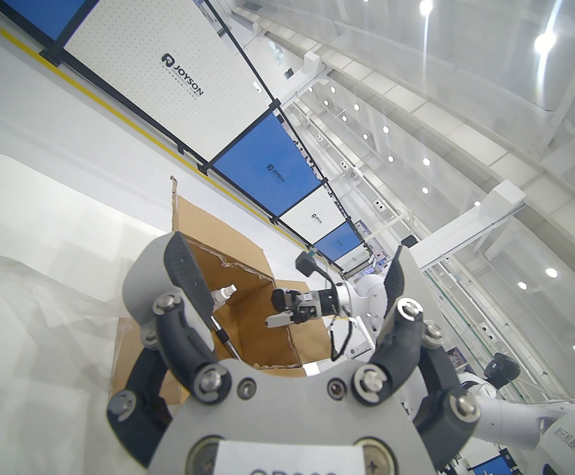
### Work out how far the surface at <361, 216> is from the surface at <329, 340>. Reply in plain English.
Around 653 cm, point to point.

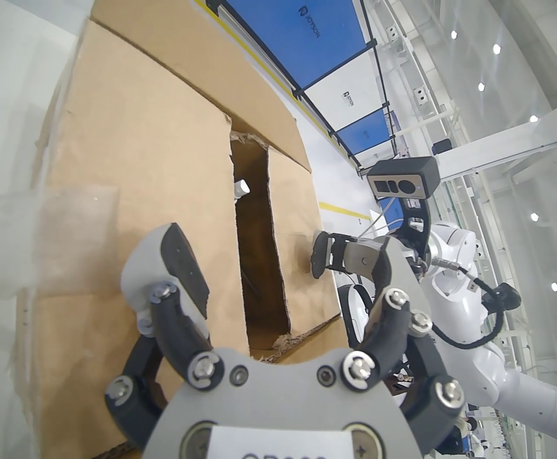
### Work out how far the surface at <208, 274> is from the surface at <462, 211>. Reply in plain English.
Around 751 cm, point to point.

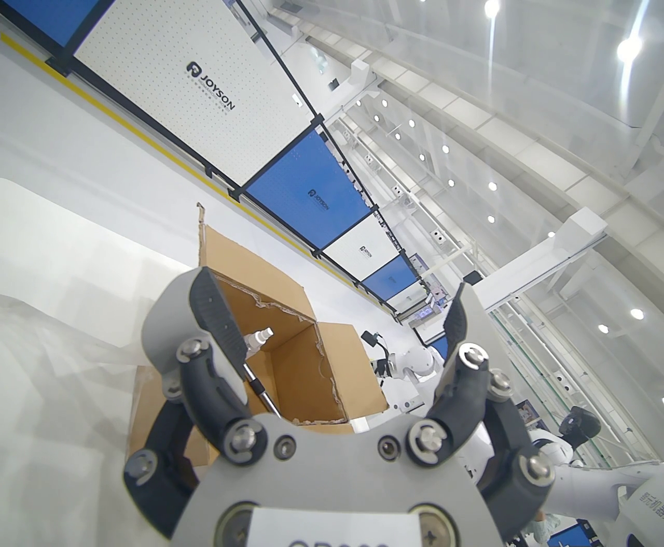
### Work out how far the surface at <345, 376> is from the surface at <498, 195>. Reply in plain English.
Around 679 cm, point to point.

